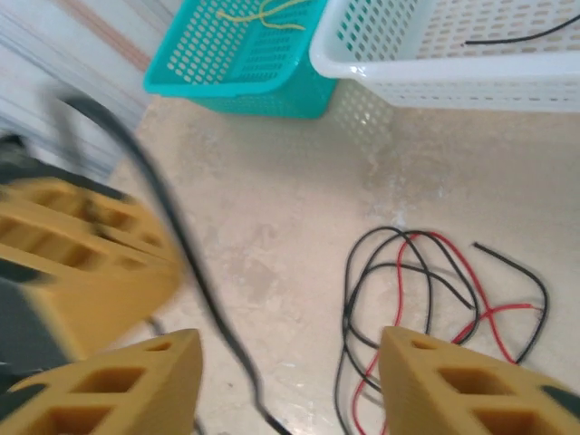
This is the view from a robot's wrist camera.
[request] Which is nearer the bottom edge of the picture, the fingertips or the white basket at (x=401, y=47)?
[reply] the fingertips
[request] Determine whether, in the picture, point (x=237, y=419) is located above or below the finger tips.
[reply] below
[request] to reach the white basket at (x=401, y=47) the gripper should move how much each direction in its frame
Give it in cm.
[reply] right 11, then up 6, then forward 34
